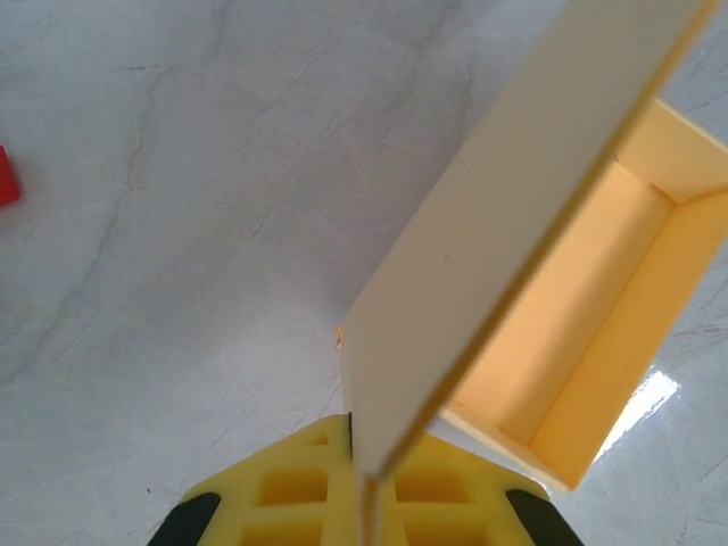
The depth of the spot at (x=133, y=460) is 221 millimeters.
The spot at (x=680, y=518) and the spot at (x=651, y=516) sit about 14 millimeters from each other.
The spot at (x=370, y=133) is at a depth of 240 millimeters.
